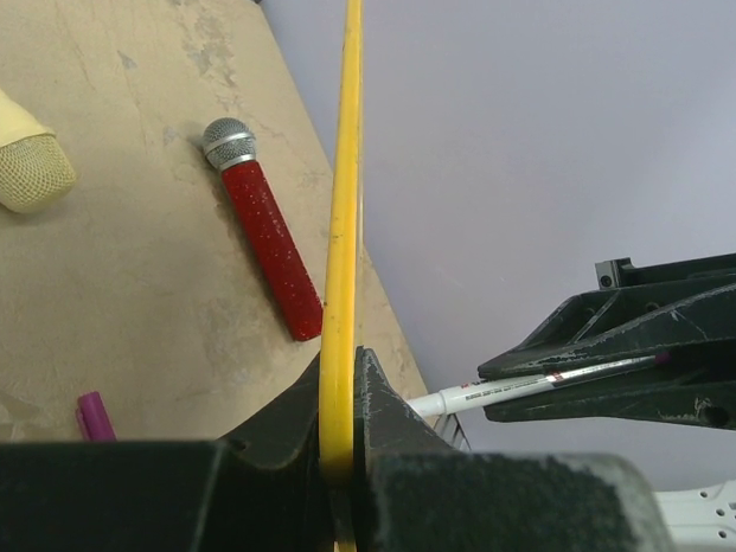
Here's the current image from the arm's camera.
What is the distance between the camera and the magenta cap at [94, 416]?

26.6 cm.

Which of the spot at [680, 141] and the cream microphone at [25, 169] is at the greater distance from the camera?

The spot at [680, 141].

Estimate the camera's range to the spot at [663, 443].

67.2 cm.

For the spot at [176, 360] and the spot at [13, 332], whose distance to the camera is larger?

The spot at [176, 360].

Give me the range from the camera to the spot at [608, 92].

60.4 cm.

